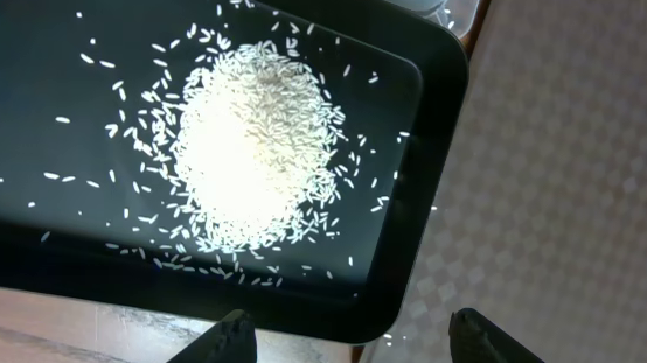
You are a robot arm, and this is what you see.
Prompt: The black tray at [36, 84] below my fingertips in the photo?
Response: No

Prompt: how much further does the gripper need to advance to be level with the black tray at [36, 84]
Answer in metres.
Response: 0.133 metres

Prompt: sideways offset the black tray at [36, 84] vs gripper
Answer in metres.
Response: Left by 0.165 metres

